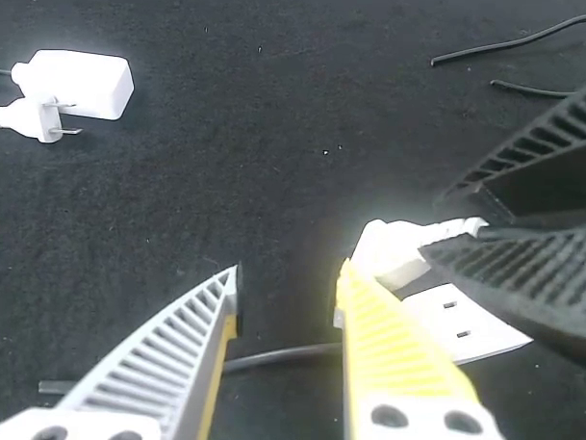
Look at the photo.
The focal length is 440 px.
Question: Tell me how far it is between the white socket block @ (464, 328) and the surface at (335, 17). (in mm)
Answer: about 219 millimetres

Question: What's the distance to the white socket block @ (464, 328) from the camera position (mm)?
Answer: about 172 millimetres

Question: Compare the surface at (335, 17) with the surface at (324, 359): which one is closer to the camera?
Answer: the surface at (324, 359)

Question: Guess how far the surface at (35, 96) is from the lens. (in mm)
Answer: about 207 millimetres

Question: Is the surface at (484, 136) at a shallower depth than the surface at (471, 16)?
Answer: yes

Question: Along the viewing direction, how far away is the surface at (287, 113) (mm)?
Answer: about 243 millimetres

